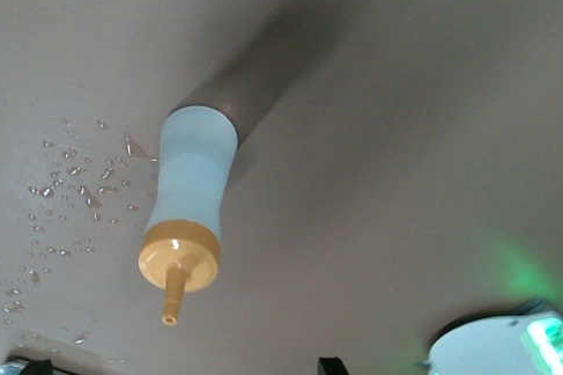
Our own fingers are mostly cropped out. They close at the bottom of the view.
Is the bottle at pixel (190,199) within a radius of 400 millimetres around the gripper fingertips? Write 1 for yes and 0 for no.
1
